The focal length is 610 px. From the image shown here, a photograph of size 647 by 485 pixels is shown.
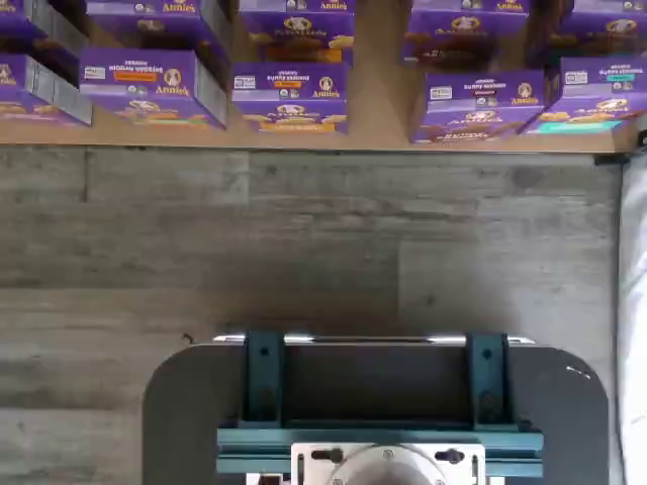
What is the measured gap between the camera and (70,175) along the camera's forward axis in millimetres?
1013

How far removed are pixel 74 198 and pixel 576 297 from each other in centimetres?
83.5

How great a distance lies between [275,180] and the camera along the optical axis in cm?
100.1

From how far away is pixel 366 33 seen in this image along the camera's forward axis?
910 millimetres

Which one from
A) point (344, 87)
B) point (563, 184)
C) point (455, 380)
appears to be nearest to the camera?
point (455, 380)

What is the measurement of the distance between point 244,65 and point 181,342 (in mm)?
485

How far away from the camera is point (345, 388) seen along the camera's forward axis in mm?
673

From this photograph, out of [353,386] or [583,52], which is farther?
[583,52]

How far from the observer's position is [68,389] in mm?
1019

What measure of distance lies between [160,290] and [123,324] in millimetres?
83

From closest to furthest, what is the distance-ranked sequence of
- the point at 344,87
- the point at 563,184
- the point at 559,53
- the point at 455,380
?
the point at 455,380, the point at 344,87, the point at 559,53, the point at 563,184

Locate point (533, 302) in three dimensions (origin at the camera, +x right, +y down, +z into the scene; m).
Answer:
(0.325, 0.079, 0.988)

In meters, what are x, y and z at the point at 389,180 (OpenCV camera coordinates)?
(0.094, -0.119, 0.993)

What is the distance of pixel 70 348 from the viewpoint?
3.340 feet

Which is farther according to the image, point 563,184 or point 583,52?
point 563,184

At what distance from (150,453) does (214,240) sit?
415mm

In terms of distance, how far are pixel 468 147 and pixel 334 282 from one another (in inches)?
11.86

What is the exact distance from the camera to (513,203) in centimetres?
98.6

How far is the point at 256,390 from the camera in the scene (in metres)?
0.644

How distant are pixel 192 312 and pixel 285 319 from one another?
0.507 ft

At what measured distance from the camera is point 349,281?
1000 millimetres

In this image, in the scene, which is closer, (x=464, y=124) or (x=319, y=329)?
(x=464, y=124)

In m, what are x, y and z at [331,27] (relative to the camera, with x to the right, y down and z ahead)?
(-0.001, -0.278, 0.755)
